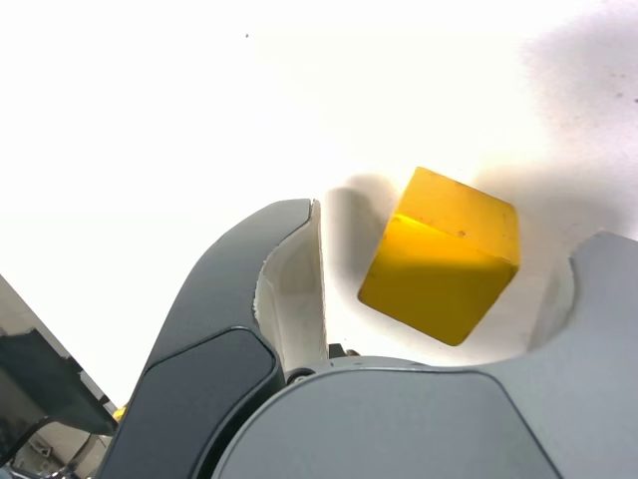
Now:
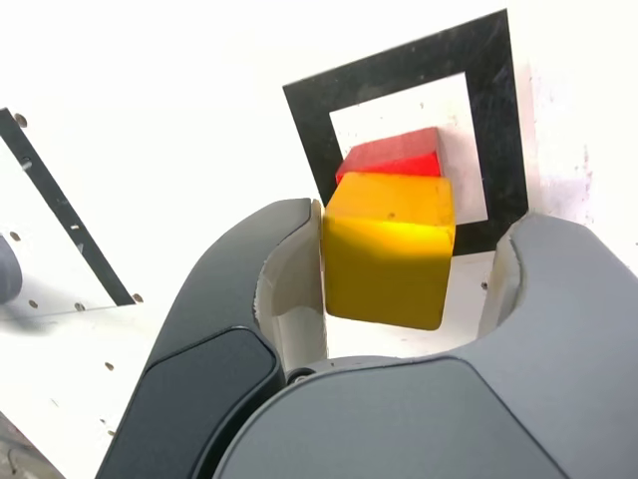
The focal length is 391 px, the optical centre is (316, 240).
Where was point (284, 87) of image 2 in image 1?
out of view
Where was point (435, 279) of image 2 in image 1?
moved
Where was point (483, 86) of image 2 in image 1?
out of view
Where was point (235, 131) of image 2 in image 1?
out of view
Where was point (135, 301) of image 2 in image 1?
out of view
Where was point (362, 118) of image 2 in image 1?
out of view
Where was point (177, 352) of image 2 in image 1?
on the gripper
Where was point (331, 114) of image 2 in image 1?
out of view
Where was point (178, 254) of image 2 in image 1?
out of view
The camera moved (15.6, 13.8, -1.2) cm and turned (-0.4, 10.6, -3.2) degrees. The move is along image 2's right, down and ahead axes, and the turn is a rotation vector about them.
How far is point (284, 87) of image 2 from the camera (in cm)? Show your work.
In image 1: out of view, so can't triangulate
Depth by eye ≈ 18.3 cm
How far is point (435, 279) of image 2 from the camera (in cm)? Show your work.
In image 1: it moved, so can't triangulate
Depth by eye ≈ 11.5 cm
